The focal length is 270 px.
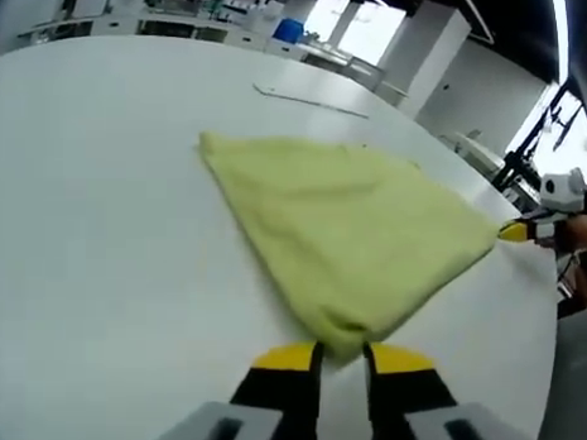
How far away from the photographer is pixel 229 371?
4.01 inches

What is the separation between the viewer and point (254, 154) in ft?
0.79

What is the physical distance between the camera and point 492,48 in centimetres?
322.6

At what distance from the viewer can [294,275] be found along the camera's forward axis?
0.15 metres

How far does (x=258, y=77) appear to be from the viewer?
1.697ft

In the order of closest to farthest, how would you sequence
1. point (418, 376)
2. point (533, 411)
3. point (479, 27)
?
point (418, 376), point (533, 411), point (479, 27)

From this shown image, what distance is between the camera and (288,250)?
0.540 feet

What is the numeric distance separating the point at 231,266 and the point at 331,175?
6.10 inches

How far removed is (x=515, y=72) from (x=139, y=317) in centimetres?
569.0

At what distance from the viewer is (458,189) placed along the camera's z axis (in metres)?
0.45

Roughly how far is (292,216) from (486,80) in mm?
5520

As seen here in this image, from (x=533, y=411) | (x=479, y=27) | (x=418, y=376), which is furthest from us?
(x=479, y=27)

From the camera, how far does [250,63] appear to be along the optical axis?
0.63m

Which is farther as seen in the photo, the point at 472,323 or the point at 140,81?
the point at 140,81

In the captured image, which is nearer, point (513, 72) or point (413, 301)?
point (413, 301)

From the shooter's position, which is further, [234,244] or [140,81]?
[140,81]

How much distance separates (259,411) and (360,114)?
1.991ft

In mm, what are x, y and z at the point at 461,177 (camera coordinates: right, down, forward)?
(400, -108, 544)

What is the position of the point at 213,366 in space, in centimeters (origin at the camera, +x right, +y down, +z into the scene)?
(-3.8, 6.3, 10.2)

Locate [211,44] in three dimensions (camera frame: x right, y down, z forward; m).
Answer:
(-0.303, -0.583, 0.728)

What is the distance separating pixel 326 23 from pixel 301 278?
24.523 ft

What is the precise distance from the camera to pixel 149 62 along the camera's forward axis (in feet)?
1.33

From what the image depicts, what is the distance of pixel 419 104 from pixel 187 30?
152.37 inches
